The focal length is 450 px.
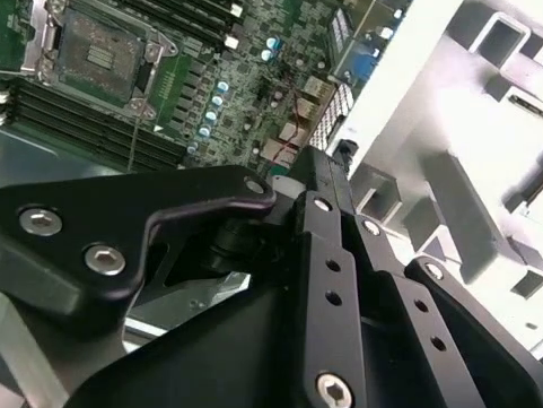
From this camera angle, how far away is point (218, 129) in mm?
363

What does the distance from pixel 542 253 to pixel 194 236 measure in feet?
1.399

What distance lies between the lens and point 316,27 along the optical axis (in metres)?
0.314

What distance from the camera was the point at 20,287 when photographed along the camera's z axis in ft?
0.232

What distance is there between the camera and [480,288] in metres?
0.269

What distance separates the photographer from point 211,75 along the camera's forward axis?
338 millimetres

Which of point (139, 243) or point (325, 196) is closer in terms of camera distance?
point (139, 243)

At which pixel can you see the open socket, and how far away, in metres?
(96,45), 0.329 metres

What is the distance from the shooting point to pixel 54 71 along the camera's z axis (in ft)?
1.118

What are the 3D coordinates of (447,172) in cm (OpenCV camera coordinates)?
(14.4, -2.6, 36.1)

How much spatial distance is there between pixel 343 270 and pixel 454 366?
0.028m

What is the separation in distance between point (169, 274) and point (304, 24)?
10.08 inches

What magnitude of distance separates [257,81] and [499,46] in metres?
0.173

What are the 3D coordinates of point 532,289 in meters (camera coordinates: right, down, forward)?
(0.240, 0.079, 0.402)

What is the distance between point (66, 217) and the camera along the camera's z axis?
0.078 meters

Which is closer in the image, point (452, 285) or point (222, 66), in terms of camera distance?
point (452, 285)

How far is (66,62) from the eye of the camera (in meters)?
0.336
